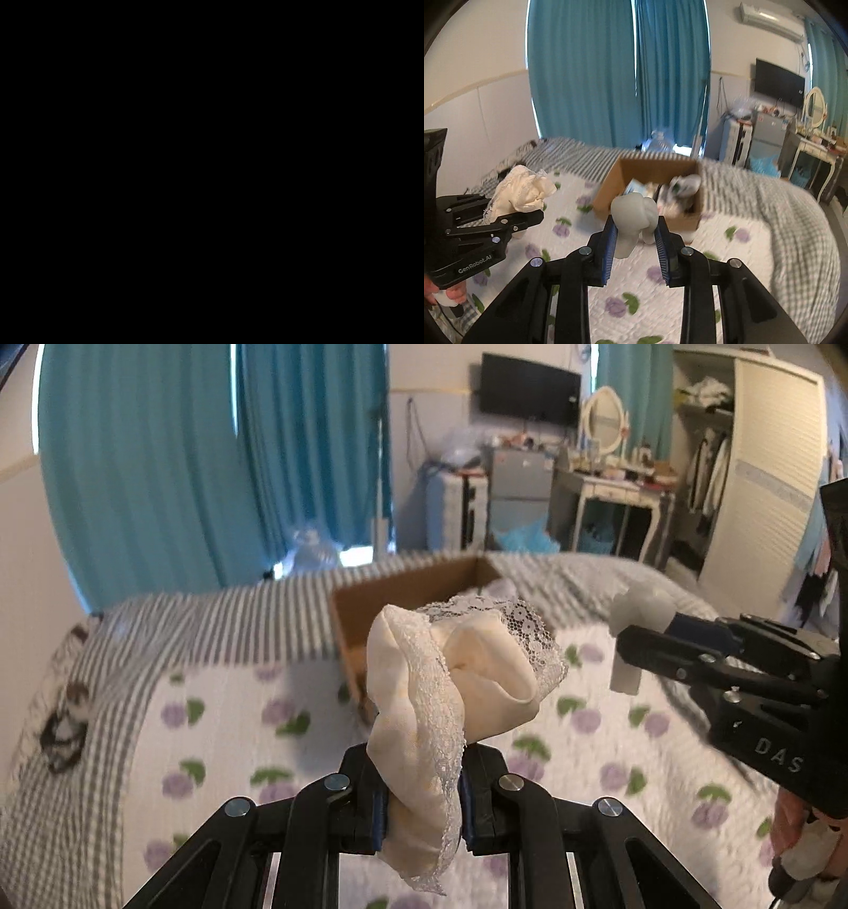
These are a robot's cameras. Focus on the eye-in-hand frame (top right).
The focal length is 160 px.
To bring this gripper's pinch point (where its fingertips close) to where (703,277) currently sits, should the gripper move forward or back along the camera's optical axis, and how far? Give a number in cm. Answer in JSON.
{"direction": "back", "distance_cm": 7.3}

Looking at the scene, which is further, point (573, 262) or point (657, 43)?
point (657, 43)

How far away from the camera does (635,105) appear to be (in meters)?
1.988

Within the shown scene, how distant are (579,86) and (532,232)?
115.9 cm

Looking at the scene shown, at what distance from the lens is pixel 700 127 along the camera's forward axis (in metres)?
1.882

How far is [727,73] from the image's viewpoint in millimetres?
1386

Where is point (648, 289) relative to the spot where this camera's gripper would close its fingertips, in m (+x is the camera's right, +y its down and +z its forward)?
(0.025, 0.181, 0.132)

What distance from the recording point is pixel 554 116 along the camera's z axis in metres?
0.985

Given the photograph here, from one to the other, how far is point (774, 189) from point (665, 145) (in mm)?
1227

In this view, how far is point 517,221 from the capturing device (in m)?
0.115

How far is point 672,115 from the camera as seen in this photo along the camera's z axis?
202.0 centimetres

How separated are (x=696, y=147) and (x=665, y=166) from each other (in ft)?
5.477

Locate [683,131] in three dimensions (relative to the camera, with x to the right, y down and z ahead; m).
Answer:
(0.634, -0.613, 2.064)

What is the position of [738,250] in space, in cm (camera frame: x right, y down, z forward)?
(23.7, 16.9, 29.4)

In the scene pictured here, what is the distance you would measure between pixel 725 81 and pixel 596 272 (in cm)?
210.1

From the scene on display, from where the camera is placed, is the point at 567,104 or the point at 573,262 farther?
the point at 567,104

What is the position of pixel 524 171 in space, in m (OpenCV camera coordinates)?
(-0.106, -0.006, 0.130)

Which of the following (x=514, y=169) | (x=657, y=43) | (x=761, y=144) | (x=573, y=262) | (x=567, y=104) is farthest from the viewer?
(x=657, y=43)

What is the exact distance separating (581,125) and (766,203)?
4.352 ft

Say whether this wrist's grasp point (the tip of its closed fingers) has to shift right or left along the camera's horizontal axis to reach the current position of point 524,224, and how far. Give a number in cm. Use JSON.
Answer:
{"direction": "left", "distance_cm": 10.4}

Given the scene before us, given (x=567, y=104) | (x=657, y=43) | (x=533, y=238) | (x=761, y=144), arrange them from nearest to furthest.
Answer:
(x=533, y=238) < (x=567, y=104) < (x=761, y=144) < (x=657, y=43)

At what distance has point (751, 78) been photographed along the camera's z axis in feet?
4.120

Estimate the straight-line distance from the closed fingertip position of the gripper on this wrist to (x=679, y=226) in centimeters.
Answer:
18.6

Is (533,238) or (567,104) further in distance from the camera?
(567,104)

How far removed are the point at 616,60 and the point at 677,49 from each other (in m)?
0.824

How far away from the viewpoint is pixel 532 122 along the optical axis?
786 mm

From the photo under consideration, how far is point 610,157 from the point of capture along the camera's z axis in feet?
2.138
